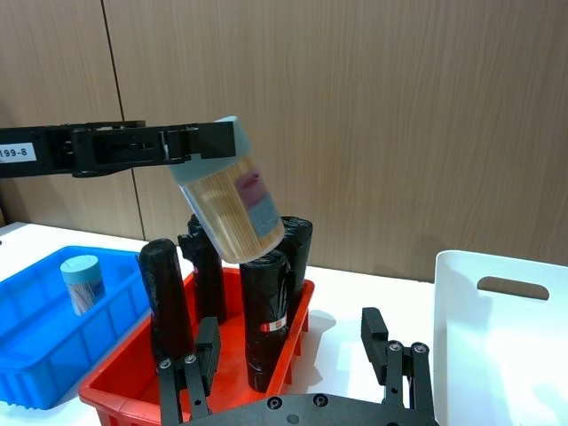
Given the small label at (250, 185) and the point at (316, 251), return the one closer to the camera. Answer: The small label at (250, 185).
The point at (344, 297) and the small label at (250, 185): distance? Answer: About 40.7 cm.
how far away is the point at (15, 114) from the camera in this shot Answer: About 74.5 cm.
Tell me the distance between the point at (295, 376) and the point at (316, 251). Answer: About 26.7 cm.
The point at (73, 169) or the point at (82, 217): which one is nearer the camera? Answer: The point at (73, 169).
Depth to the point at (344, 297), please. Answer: About 56.5 cm.
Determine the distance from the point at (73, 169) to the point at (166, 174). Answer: About 52.1 cm.
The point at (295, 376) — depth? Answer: About 41.7 cm.
